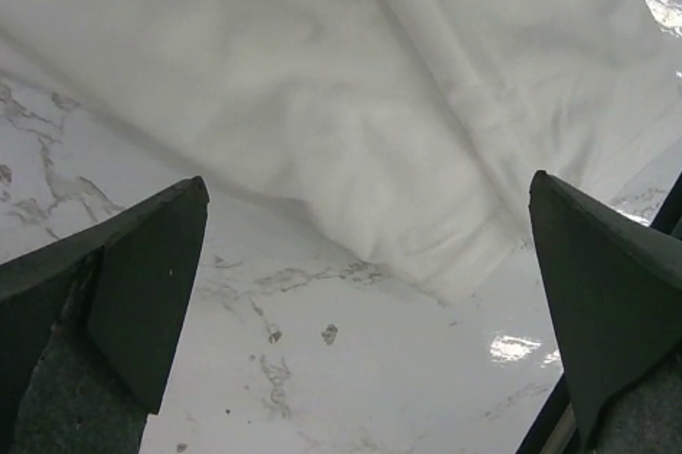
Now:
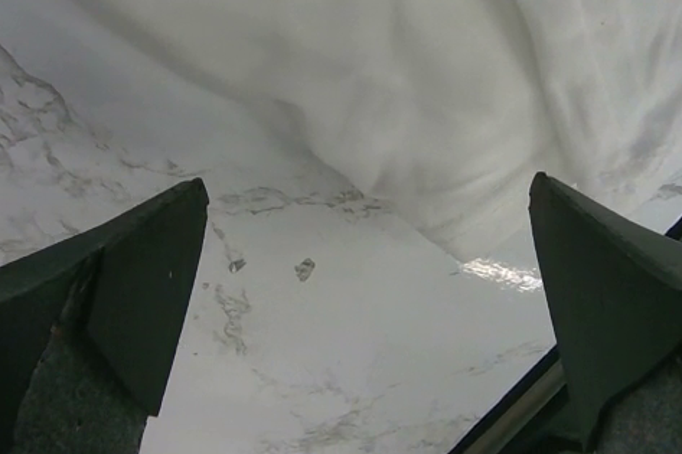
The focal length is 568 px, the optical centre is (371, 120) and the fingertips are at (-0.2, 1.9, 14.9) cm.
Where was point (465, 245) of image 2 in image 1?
[450, 292]
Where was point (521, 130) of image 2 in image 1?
[473, 195]
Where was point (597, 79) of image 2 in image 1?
[517, 151]
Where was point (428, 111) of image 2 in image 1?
[402, 190]
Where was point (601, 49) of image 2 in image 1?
[516, 129]
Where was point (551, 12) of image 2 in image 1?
[473, 109]
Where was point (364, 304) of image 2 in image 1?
[382, 360]
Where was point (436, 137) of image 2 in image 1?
[411, 209]
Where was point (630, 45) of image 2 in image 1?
[537, 123]
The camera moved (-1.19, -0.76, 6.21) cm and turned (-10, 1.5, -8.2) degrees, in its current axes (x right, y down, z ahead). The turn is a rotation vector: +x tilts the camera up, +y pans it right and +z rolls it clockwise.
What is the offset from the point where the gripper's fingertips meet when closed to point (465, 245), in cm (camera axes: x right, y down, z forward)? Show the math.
Match in image 1: (450, 292)
Lens distortion: small
Corrected for the turn = (450, 292) rotated by (10, -1.5, 8.2) degrees = (415, 196)
Disparity in x = 415 - 465 = -50 px
Pixels from centre = 415 - 371 = 44 px
Depth = (focal length * move right - pixels from centre * move ahead) / disparity = (568 * (-1.19) - 44 * 6.21) / (-50) = (-675.92 - 273.24) / (-50) = -949.16 / (-50) = 19.0 cm
Right of the camera = (x - centre x) * depth / focal length = (465 - 371) * 19.0 / 568 = 3.1 cm
Down from the camera = (y - centre y) * depth / focal length = (245 - 120) * 19.0 / 568 = 4.2 cm
Offset = (right, down, depth) - fingertips = (3.1, 4.2, 19.0) - (-0.2, 1.9, 14.9) = (3.3, 2.3, 4.1) cm
Would the fingertips close on that exact spot? no
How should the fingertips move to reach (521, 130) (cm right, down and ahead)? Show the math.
Match in image 1: (473, 195)
Lens distortion: small
Corrected for the turn = (473, 195) rotated by (10, -1.5, 8.2) degrees = (452, 108)
Disparity in x = 452 - 521 = -69 px
Pixels from centre = 452 - 371 = 81 px
Depth = (focal length * move right - pixels from centre * move ahead) / disparity = (568 * (-1.19) - 81 * 6.21) / (-69) = (-675.92 - 503.01) / (-69) = -1178.93 / (-69) = 17.1 cm
Right of the camera = (x - centre x) * depth / focal length = (521 - 371) * 17.1 / 568 = 4.5 cm
Down from the camera = (y - centre y) * depth / focal length = (130 - 120) * 17.1 / 568 = 0.3 cm
Offset = (right, down, depth) - fingertips = (4.5, 0.3, 17.1) - (-0.2, 1.9, 14.9) = (4.7, -1.6, 2.2) cm
Would the fingertips close on that exact spot? no
